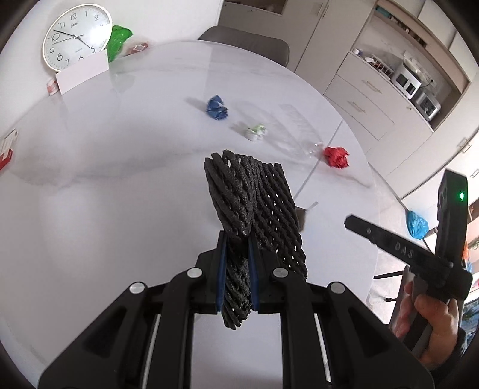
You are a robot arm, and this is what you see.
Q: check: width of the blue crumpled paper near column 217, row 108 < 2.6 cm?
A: Nope.
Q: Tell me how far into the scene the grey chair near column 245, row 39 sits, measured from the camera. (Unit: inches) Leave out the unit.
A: 27.6
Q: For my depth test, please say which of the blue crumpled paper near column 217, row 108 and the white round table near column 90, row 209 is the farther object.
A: blue crumpled paper
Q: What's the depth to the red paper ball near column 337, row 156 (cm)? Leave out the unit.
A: 35.7
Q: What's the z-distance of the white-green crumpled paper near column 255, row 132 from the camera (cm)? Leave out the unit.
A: 34.0
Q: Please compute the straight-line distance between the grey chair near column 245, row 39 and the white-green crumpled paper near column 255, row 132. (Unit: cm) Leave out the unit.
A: 77.3
